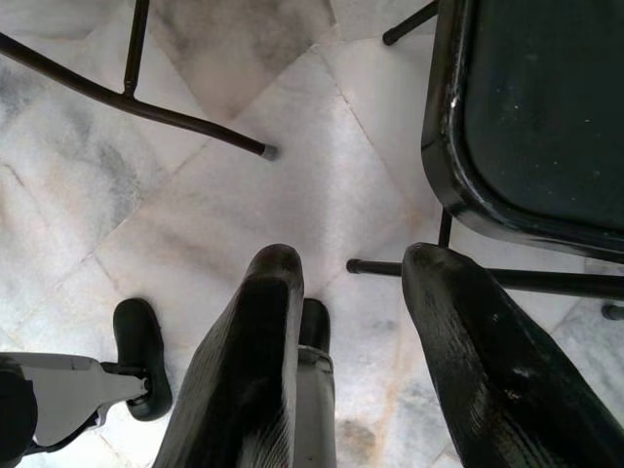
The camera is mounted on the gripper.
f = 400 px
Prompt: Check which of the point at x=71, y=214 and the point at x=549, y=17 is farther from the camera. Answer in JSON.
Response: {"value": "point at x=71, y=214"}

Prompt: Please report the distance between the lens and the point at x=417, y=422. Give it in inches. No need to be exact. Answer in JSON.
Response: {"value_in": 25}

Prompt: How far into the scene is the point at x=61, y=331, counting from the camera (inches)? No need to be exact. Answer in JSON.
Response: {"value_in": 26}

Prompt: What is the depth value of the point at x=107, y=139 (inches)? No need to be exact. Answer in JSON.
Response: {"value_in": 27}

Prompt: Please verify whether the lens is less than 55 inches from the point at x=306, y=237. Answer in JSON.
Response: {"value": true}

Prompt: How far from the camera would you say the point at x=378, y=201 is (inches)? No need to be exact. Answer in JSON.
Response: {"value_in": 26}

